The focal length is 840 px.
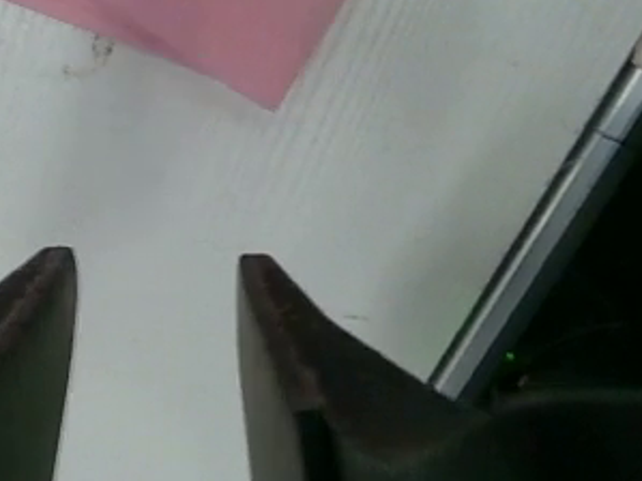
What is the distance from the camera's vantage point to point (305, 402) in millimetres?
83

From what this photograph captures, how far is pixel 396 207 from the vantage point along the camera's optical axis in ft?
0.846

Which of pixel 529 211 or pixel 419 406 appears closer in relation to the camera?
pixel 419 406

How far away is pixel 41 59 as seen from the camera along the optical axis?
0.221m

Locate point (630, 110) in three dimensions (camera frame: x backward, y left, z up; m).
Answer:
(-0.252, -0.087, 0.037)

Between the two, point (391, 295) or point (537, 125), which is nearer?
point (537, 125)

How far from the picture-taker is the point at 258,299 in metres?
0.116

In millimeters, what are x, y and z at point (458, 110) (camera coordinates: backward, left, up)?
(-244, -38, 37)

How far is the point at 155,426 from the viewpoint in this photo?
29.3cm

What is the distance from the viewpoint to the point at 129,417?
290 millimetres

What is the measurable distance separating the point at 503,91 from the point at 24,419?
17.6cm

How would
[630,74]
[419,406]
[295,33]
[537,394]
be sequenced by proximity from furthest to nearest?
1. [537,394]
2. [630,74]
3. [295,33]
4. [419,406]

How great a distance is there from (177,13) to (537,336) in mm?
153

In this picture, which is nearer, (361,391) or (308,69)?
(361,391)

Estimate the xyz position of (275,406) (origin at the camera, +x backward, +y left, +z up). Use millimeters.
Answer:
(-96, 5, -19)

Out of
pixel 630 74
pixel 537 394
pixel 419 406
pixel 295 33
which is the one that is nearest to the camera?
pixel 419 406

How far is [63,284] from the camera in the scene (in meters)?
0.134

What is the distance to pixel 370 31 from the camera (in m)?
0.229

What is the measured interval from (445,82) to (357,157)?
3.2 centimetres

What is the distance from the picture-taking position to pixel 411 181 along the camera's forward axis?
0.834 feet

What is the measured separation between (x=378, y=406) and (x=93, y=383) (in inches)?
8.56

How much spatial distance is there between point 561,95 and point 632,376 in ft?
0.282
